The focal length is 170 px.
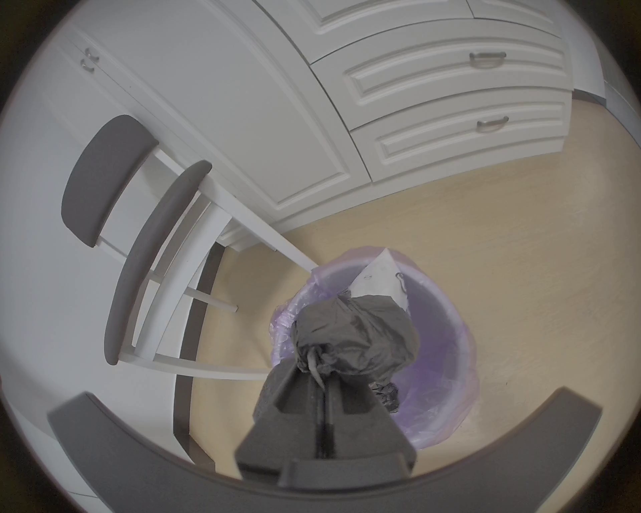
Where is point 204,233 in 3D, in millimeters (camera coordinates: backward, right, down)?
(-227, -171, -34)

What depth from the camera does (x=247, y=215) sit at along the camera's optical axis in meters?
0.26

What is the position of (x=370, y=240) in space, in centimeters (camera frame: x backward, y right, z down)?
(-51.6, 15.3, -4.9)

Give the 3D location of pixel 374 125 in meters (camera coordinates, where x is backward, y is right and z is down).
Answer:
(-0.354, 0.136, -0.324)

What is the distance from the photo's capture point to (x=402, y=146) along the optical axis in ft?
1.29

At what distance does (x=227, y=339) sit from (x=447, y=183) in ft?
3.35

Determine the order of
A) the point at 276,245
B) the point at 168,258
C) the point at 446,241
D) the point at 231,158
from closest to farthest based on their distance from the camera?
the point at 168,258 < the point at 276,245 < the point at 446,241 < the point at 231,158

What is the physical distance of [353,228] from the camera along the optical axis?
0.58m

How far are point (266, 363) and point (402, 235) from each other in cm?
57.7

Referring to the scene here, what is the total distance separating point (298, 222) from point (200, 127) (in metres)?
0.48

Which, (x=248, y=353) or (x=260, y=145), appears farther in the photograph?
(x=248, y=353)

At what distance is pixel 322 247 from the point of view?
608 millimetres

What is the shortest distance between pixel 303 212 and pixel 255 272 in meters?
0.34

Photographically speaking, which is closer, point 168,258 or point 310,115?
point 168,258

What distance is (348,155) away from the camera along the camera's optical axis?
437mm

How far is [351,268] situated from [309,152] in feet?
1.23

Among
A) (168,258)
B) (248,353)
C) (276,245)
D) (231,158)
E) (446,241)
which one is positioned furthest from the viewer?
(248,353)

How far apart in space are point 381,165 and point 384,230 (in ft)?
0.63

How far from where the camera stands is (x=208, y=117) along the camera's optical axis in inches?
12.88

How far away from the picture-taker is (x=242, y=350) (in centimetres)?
58.1

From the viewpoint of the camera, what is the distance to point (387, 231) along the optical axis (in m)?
0.50

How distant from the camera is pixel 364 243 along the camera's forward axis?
524mm

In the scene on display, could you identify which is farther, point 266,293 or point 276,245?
point 266,293
